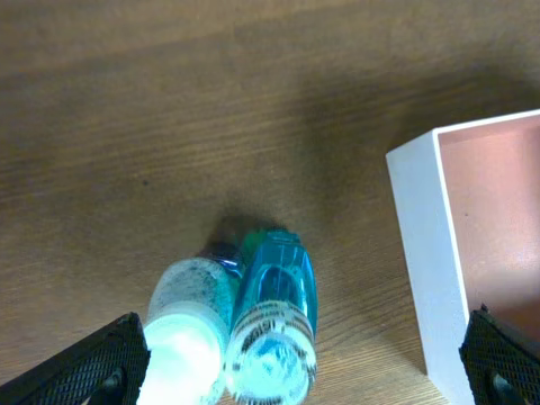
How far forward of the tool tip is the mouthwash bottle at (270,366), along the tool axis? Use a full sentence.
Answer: In the pointing direction, the distance still to close between the jaws and the mouthwash bottle at (270,366) is 13 mm.
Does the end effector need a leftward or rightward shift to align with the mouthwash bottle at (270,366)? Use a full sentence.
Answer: Compared with the jaws, the mouthwash bottle at (270,366) is off to the left.
